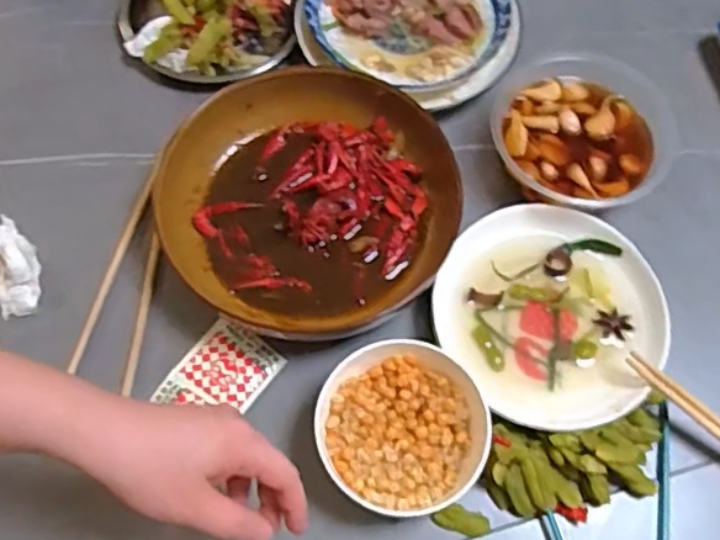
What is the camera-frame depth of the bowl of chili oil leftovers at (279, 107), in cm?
58.3
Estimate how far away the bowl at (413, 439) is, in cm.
51.7
